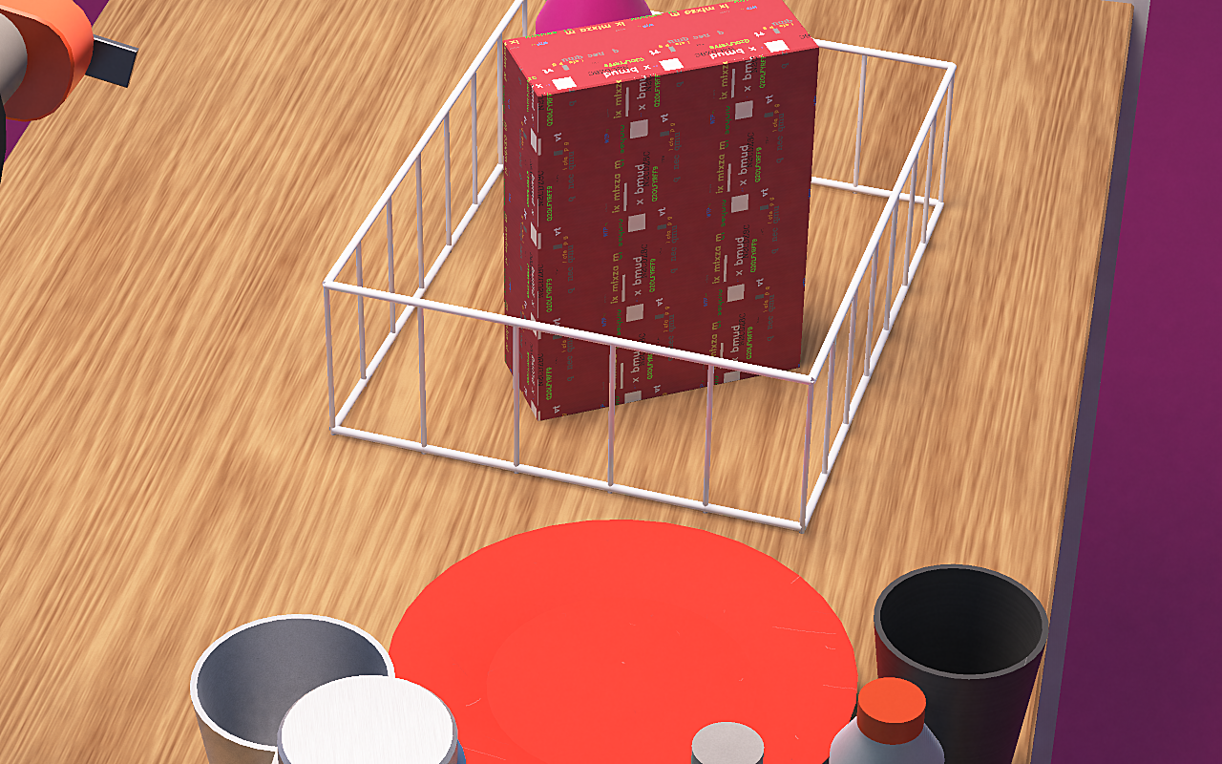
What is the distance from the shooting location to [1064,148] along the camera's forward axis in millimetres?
2005

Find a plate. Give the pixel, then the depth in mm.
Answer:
[626, 647], 1619 mm

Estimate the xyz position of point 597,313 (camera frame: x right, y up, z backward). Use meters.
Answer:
(-0.007, 0.037, -1.744)

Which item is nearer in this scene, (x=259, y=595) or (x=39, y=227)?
(x=259, y=595)

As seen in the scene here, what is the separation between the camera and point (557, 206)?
1693 mm

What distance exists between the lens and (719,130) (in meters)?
1.70

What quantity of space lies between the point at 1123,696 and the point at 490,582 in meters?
1.37

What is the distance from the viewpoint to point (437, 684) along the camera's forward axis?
158.5cm

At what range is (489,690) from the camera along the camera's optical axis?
1.59 m

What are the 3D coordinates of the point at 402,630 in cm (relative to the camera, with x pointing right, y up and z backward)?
(-10.4, -12.4, -161.0)

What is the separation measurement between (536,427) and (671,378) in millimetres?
81

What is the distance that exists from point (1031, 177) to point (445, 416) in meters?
0.43

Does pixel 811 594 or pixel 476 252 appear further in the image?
pixel 476 252

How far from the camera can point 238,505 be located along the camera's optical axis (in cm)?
171.2

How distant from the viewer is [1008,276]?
1.89 metres

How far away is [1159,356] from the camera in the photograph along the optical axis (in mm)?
3314

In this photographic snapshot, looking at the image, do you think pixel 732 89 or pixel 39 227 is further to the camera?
pixel 39 227

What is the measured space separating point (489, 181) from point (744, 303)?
0.25m
